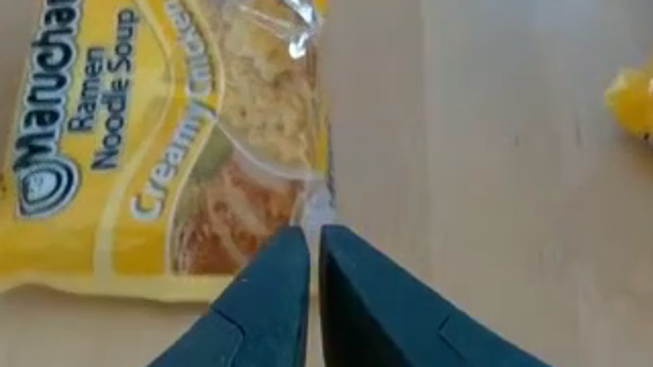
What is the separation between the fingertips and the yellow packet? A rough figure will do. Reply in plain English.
approx 11 cm
